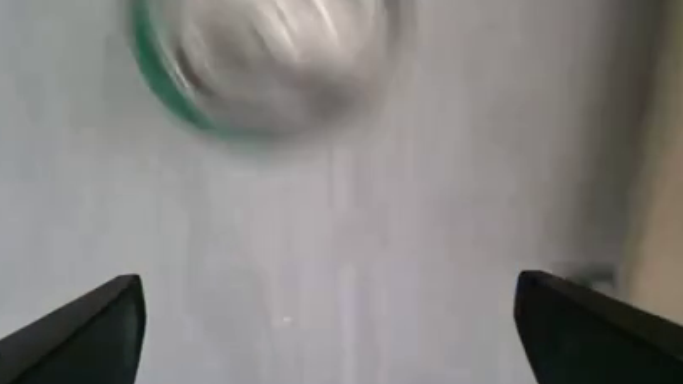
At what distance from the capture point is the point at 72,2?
8.13 inches

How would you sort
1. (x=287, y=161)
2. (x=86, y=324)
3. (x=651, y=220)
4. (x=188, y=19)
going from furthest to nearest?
(x=651, y=220) → (x=287, y=161) → (x=188, y=19) → (x=86, y=324)

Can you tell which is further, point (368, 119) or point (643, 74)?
point (643, 74)

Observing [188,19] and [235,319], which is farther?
[235,319]

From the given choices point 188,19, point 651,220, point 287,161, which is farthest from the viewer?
point 651,220

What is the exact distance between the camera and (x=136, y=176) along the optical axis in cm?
23.0

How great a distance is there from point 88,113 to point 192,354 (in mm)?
125

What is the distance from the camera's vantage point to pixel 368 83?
250 mm

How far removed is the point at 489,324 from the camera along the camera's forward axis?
30.5cm

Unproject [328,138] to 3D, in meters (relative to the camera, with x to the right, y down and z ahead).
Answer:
(-0.007, -0.024, 0.251)

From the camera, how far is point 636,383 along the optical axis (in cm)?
8.0

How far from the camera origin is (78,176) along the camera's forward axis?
22.3cm

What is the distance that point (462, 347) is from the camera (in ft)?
0.998

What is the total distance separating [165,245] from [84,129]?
6.2cm

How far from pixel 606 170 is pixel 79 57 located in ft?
0.856

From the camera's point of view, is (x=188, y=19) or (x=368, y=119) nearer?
(x=188, y=19)

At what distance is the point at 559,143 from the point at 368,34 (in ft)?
0.377

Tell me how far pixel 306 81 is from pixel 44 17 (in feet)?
0.357

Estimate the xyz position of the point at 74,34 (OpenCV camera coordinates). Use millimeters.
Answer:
(-106, -63, 209)

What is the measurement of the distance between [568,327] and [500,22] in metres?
0.196

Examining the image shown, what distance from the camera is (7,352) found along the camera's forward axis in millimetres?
66

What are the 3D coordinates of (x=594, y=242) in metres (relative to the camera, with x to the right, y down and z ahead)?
(0.136, 0.028, 0.309)

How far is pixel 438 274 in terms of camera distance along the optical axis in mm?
287
